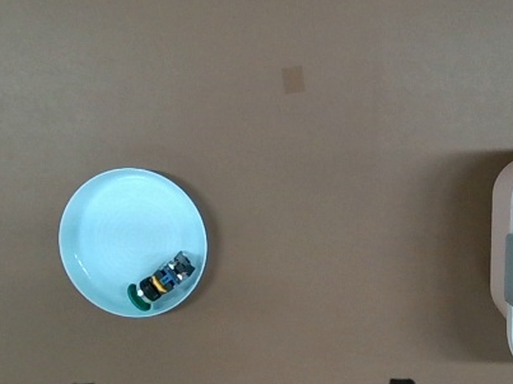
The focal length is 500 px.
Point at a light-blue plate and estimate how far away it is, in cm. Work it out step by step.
Pixel: (127, 219)
Edges: (133, 169), (133, 317)
Size in the image = 317 - 169 = 148 px
Real size ≈ 18.0 cm
Distance from the camera = focal length × real size / size in the image = 500 × 18.0 / 148 = 60.8 cm
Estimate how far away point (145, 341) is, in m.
0.631
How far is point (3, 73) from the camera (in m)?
0.603
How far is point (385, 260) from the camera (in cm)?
59.4
